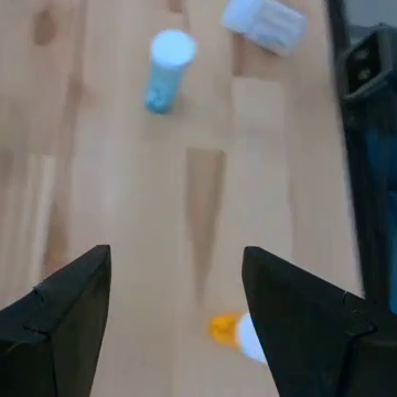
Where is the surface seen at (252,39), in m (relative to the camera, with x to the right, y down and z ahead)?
(0.045, -0.136, 0.315)

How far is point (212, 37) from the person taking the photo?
32.2 centimetres

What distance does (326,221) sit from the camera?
0.297 metres

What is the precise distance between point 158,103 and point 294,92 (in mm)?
133

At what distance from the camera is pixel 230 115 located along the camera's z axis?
0.993 ft

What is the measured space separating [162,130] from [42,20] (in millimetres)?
137

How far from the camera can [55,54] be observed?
27.3cm

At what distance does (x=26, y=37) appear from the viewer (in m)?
0.271

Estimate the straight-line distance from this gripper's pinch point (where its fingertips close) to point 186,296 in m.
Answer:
0.145

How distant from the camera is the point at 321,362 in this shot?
0.237 ft

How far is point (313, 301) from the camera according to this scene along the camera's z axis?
0.074m

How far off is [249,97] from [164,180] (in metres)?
0.110

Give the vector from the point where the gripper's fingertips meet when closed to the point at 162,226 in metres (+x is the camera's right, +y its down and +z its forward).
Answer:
(-0.022, 0.000, 0.147)

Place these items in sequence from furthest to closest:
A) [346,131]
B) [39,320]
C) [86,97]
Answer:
[346,131], [86,97], [39,320]

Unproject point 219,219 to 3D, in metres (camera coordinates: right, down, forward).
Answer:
(0.014, 0.016, 0.271)

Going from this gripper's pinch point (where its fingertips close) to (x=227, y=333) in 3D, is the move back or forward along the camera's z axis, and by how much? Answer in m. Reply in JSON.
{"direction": "forward", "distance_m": 0.125}

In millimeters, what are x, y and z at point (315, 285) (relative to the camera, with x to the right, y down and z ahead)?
(25, 19, 83)

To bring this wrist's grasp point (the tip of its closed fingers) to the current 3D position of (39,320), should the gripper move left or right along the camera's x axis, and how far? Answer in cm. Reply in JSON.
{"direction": "left", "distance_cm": 2.3}

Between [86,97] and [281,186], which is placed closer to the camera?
[86,97]

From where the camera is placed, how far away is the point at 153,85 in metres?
0.248

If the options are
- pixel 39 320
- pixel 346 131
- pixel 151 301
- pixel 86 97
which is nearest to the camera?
pixel 39 320

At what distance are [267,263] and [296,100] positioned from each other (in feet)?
0.860

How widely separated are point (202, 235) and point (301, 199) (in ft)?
0.292

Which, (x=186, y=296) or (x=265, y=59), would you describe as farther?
(x=265, y=59)

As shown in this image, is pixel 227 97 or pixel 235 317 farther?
pixel 227 97

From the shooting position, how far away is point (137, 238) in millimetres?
249

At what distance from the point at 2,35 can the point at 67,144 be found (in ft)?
0.352
